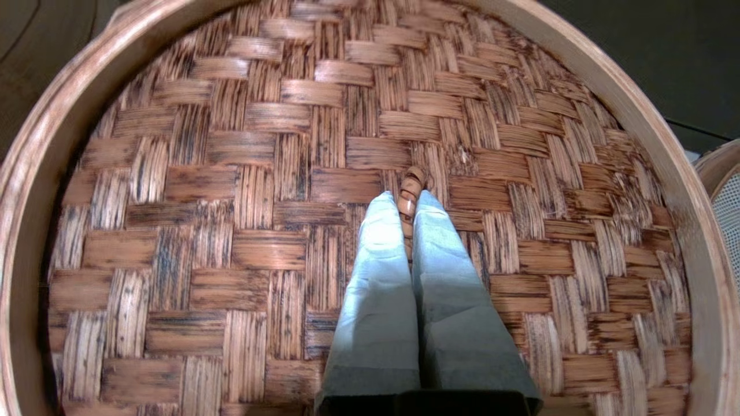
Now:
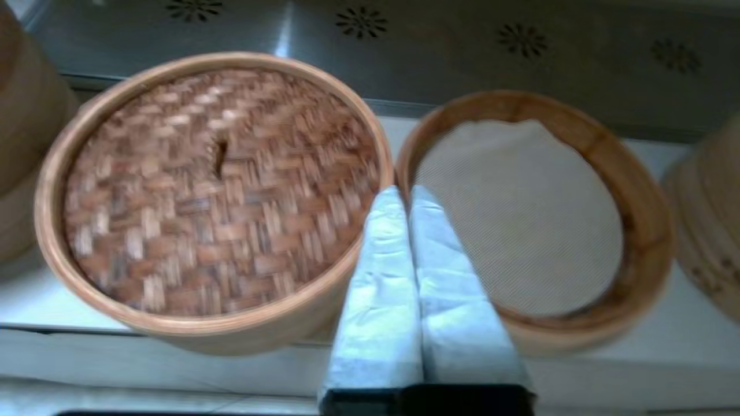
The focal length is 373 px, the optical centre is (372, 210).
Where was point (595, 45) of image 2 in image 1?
out of view
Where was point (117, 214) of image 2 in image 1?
[166, 304]
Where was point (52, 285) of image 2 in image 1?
hidden
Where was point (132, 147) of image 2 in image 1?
[210, 134]
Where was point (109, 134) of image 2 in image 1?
[164, 90]
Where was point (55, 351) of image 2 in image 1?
hidden
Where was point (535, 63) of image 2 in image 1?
out of view
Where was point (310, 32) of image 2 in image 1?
out of view
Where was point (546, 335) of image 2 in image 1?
out of view
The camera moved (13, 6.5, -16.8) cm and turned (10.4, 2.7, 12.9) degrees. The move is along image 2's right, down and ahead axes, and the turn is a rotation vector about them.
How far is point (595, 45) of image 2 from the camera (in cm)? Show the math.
Match in image 1: out of view, so can't triangulate
Estimated depth ~ 58.6 cm
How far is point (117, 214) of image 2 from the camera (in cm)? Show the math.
Match in image 1: (166, 304)
Lens distortion: small
Corrected for the turn = (166, 304) rotated by (-10.4, -2.7, -12.9) degrees = (162, 436)
Parallax in y = 436 - 214 = 222 px
Pixels from centre = 436 - 210 = 226 px
Depth = (focal length * move down - pixels from centre * move ahead) / parallax = (373 * 6.5 - 226 * (-16.8)) / 222 = (2424.5 - (-3796.8)) / 222 = 6221.3 / 222 = 28.0 cm
